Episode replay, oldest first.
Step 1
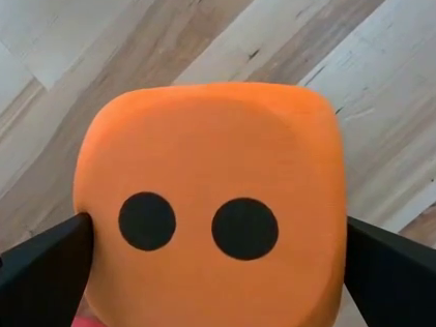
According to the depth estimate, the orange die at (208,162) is 92 mm from the camera.
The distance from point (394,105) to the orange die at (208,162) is 90 mm.
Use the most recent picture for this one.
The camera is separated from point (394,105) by 141 mm.
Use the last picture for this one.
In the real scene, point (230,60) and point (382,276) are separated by 96 mm, point to point.
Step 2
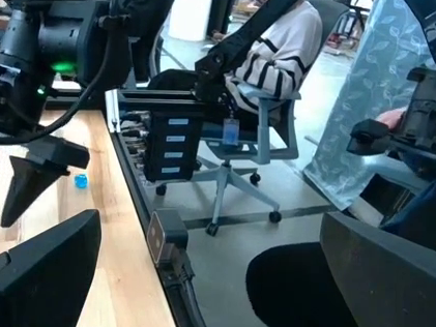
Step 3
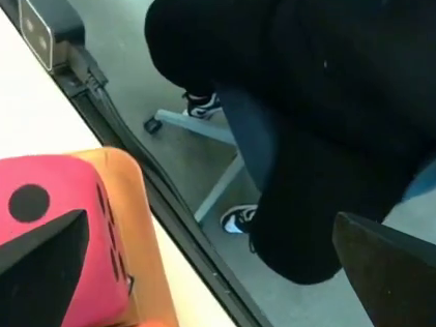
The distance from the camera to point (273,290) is 1160 mm.
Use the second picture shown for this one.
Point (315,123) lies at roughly 3370 mm from the camera.
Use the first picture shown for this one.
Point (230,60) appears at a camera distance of 141 mm.
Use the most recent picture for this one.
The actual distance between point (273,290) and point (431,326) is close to 1164 mm.
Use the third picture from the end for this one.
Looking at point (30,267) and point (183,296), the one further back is point (183,296).
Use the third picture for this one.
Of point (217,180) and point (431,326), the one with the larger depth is point (217,180).
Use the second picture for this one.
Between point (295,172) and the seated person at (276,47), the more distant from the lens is point (295,172).
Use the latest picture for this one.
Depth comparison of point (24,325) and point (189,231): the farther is point (189,231).
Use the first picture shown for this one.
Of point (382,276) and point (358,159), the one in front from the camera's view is point (382,276).
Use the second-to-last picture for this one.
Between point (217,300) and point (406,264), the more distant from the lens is point (217,300).
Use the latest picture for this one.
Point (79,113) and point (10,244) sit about 203 mm from each other.
